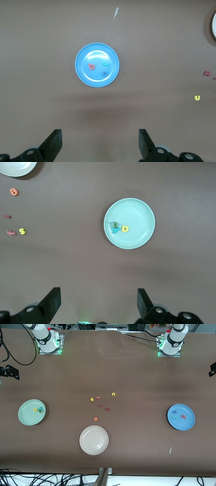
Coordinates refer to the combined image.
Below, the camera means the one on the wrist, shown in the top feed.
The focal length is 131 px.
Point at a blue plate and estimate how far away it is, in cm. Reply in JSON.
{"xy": [91, 76], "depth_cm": 60.3}
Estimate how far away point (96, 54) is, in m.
0.595
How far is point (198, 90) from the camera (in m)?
0.641
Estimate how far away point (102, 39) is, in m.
0.591
